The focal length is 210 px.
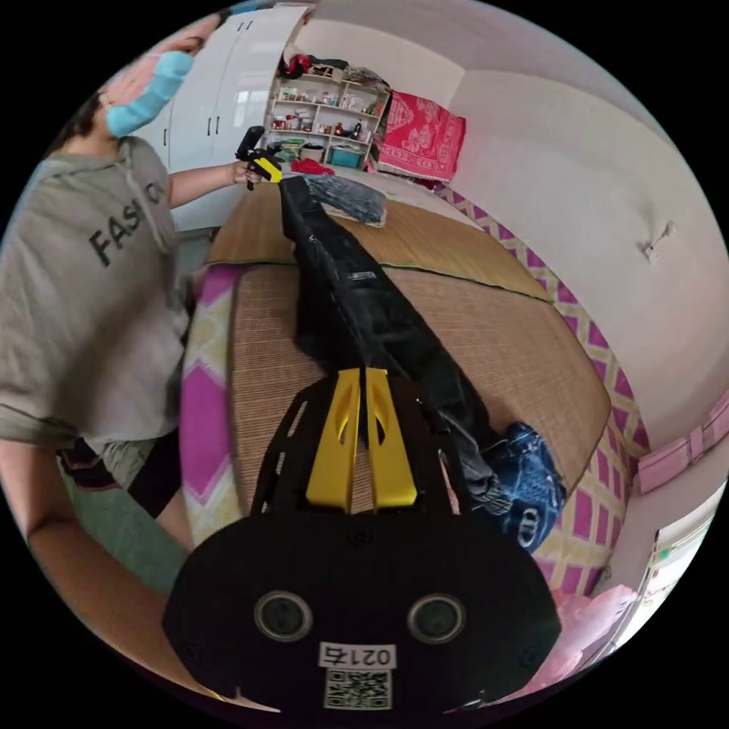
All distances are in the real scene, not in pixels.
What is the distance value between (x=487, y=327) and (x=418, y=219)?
1.217m

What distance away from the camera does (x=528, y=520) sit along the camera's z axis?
1.237 ft

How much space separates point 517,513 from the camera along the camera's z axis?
388 mm

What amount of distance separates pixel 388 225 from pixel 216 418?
139.3 centimetres

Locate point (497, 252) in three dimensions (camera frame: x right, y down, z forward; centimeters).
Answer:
(127.5, -120.5, 169.4)

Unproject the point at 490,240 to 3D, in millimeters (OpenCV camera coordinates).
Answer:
(1367, -1498, 1895)

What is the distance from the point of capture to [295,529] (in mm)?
46

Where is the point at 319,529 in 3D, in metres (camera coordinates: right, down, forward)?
(-0.013, 0.040, 0.047)

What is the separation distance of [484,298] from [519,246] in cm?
167.1

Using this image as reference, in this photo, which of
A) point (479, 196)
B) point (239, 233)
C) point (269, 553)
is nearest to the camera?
point (269, 553)

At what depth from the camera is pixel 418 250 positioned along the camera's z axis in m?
1.082

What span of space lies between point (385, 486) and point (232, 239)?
107.4 cm

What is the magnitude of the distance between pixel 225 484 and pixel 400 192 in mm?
2901

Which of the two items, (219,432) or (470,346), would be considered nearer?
(219,432)

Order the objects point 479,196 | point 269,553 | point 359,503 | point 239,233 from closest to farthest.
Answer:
point 269,553
point 359,503
point 239,233
point 479,196

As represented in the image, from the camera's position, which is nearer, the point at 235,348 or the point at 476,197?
the point at 235,348

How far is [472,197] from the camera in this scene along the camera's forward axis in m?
2.170

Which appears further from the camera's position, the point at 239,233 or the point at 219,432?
the point at 239,233

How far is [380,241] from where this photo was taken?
3.322 feet

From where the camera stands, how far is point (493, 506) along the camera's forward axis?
394mm

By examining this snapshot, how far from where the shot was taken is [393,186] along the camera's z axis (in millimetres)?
2073

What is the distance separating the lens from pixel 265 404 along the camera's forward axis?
467mm

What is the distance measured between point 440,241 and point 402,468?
1.654 m
